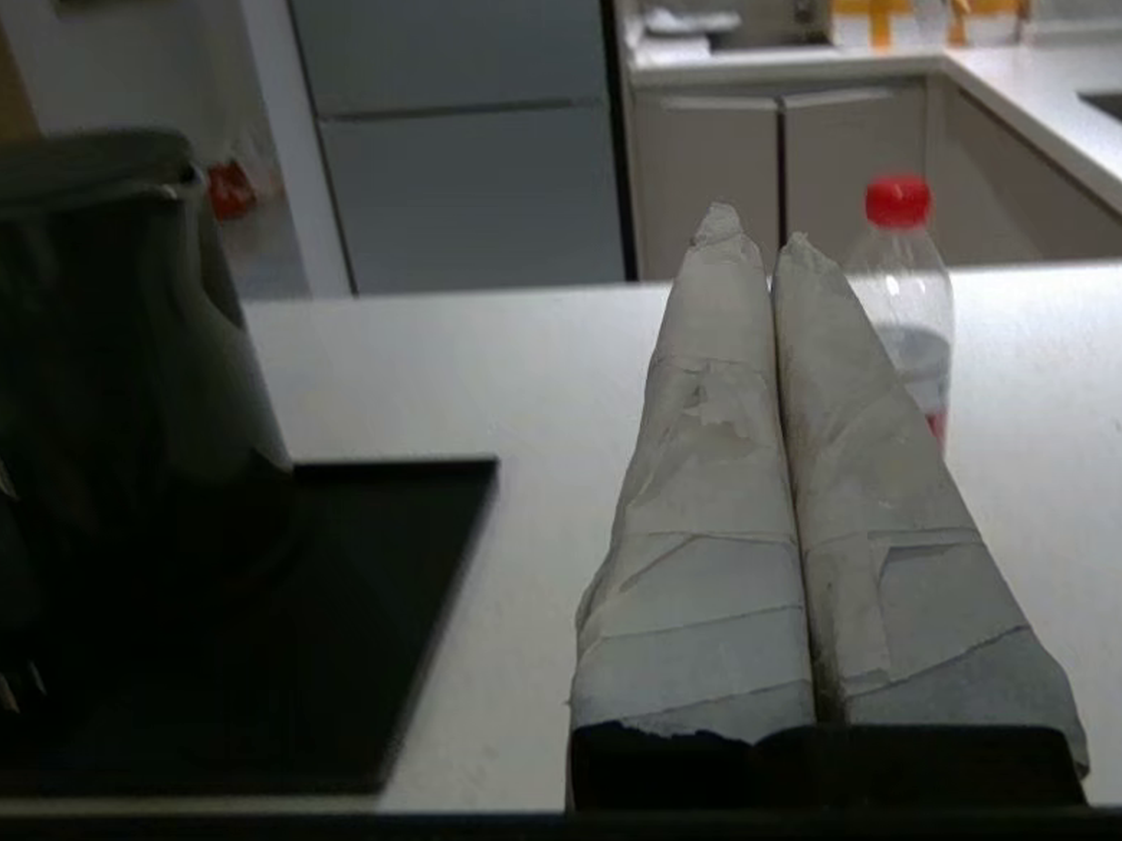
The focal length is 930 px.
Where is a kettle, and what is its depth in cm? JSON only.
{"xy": [40, 252], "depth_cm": 39.5}
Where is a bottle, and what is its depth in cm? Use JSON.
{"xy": [896, 278], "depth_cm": 45.3}
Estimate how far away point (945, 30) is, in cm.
197.3
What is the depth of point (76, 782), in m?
0.39
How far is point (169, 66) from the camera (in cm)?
385.3
